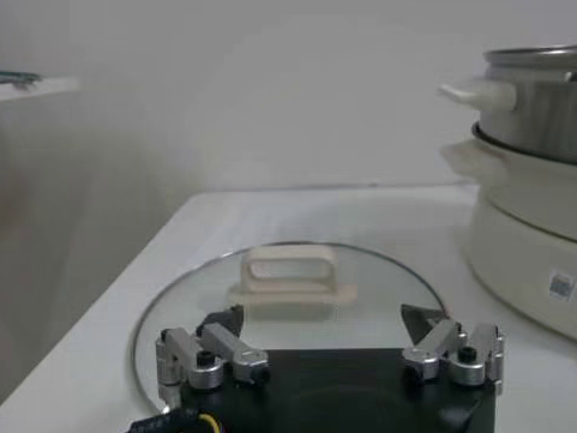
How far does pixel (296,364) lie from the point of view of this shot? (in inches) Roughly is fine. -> 6in
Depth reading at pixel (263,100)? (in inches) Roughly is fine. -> 25in
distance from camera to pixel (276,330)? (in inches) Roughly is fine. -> 14in
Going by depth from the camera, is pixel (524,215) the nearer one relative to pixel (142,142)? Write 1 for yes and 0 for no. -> 1
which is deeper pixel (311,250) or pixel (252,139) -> pixel (252,139)
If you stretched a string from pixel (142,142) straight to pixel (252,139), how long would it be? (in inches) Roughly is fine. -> 8in
